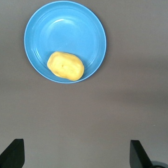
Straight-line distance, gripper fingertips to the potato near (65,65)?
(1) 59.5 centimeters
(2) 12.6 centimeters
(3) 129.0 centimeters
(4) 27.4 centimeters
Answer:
4
